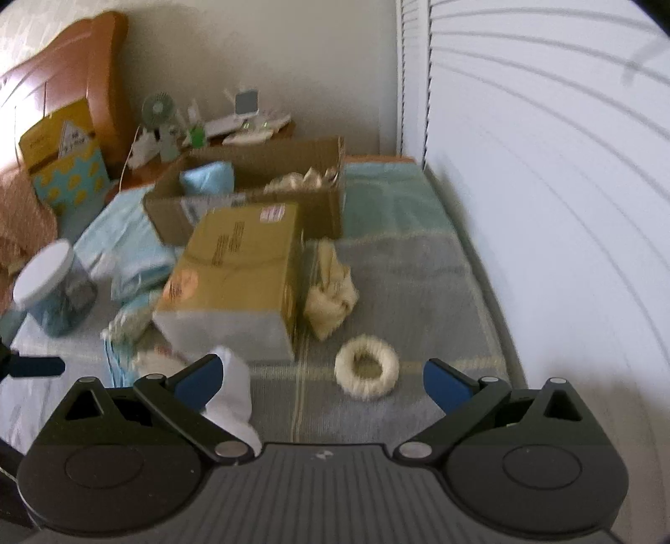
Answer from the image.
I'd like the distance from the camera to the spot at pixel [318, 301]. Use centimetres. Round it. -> Along the camera's viewing axis, the spot at pixel [318, 301] is 23 centimeters out.
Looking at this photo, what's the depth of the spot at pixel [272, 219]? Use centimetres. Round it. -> The depth of the spot at pixel [272, 219] is 26 centimeters.
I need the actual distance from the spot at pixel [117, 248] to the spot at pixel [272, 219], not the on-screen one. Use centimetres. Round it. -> The real-world distance between the spot at pixel [117, 248] and the spot at pixel [272, 219] is approximately 27 centimeters.
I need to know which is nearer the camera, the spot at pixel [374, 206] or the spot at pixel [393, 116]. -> Looking at the spot at pixel [374, 206] and the spot at pixel [393, 116], what sits nearer the lens is the spot at pixel [374, 206].
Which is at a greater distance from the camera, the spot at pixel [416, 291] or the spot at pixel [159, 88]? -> Between the spot at pixel [416, 291] and the spot at pixel [159, 88], the more distant from the lens is the spot at pixel [159, 88].
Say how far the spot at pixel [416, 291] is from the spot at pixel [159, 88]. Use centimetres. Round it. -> Straight-line distance, the spot at pixel [416, 291] to the spot at pixel [159, 88]: 108 centimeters.
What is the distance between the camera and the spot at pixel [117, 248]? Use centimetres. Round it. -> The spot at pixel [117, 248] lies at roughly 37 centimeters from the camera.
